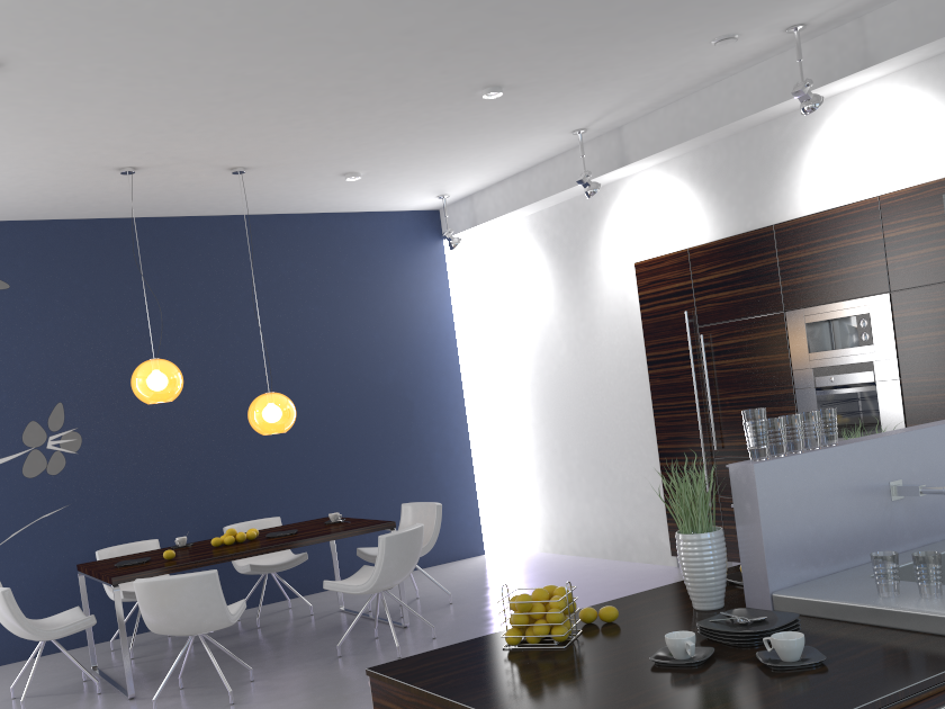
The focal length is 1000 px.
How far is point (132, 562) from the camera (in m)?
6.824
